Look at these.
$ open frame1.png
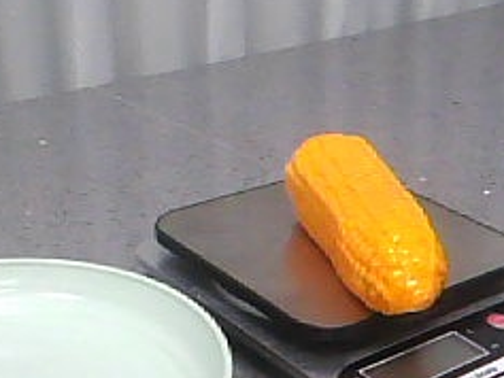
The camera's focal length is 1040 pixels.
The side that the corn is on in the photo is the right.
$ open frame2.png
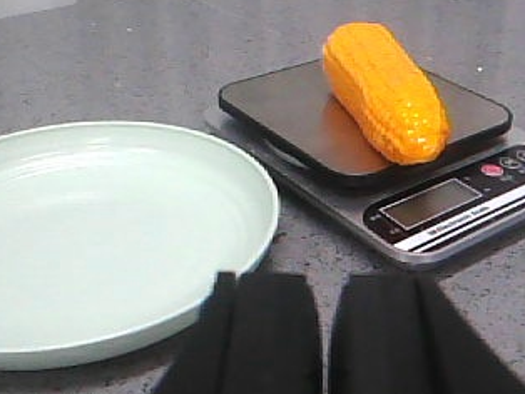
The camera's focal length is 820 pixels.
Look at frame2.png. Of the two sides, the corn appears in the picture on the right.
